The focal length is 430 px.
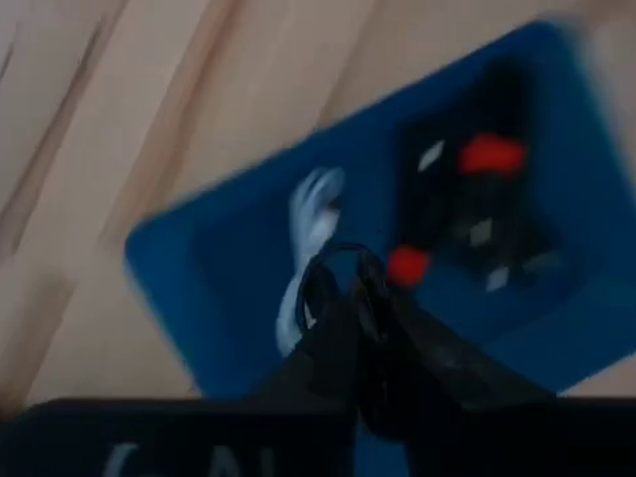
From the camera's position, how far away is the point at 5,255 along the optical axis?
27.5 cm

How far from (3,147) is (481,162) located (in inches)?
11.36

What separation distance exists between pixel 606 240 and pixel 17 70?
0.37m

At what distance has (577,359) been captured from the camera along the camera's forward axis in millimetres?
243

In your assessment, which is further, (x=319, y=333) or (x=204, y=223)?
(x=204, y=223)

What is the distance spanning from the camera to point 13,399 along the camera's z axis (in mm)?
283

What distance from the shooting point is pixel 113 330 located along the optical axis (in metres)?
0.28

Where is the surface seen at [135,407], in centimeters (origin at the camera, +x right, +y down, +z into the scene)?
(-1.5, 1.4, 3.6)

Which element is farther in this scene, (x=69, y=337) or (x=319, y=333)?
(x=69, y=337)

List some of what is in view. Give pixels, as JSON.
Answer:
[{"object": "white-grey cable", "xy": [310, 213]}, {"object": "thin black USB-C cable", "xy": [331, 270]}]

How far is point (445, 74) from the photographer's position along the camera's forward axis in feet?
0.77

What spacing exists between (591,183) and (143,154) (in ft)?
0.88

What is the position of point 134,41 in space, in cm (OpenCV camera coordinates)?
(-11.2, -12.1, 26.8)

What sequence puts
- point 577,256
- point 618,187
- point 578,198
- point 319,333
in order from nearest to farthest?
1. point 319,333
2. point 618,187
3. point 578,198
4. point 577,256

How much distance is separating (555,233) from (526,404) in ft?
0.90

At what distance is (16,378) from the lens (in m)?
0.28

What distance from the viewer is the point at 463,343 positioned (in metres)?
0.08

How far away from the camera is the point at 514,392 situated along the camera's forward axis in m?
0.06
